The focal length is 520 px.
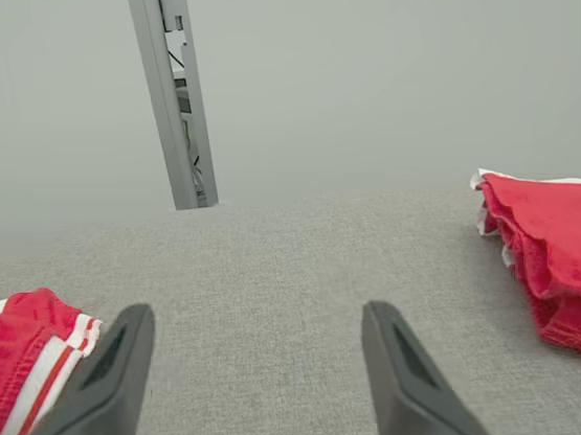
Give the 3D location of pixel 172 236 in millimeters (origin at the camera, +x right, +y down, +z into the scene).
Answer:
(-94, 16, 396)

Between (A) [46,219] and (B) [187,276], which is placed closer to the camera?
(B) [187,276]

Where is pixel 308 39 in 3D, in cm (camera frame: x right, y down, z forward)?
(2.0, -23.0, 67.6)

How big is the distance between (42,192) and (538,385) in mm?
684

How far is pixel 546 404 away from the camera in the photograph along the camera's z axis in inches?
8.82

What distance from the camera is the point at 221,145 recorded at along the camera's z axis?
72.8 centimetres

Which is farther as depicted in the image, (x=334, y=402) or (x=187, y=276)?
(x=187, y=276)

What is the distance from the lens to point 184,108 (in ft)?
2.338

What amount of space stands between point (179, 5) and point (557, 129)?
21.62 inches

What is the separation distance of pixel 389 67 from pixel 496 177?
404 millimetres

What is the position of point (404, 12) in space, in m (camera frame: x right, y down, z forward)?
(0.142, -0.261, 0.672)

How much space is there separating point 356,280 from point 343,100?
0.446 meters

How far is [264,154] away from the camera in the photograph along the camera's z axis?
0.739 m

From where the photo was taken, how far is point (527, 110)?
29.31 inches

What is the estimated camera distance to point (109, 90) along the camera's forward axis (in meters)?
0.670

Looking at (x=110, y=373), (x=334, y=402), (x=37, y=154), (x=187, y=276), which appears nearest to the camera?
(x=110, y=373)

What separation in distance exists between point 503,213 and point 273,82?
1.517 feet

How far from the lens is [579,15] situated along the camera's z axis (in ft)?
2.278

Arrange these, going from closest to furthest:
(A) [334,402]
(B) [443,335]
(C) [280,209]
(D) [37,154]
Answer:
1. (A) [334,402]
2. (B) [443,335]
3. (C) [280,209]
4. (D) [37,154]

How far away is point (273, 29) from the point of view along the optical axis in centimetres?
66.7

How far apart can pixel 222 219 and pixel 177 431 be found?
22.3 centimetres

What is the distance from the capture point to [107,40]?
64.3cm

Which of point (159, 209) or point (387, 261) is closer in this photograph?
point (387, 261)
